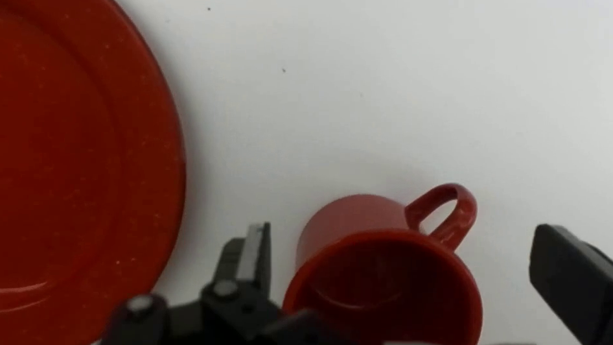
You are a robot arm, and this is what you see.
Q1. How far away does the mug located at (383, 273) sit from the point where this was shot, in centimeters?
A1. 29.7 centimeters

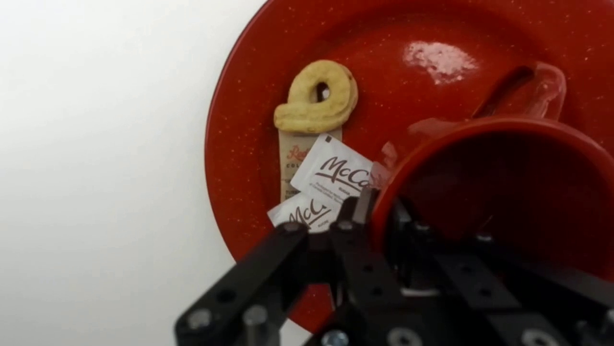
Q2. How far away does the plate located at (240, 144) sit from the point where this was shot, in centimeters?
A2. 23.4 centimeters

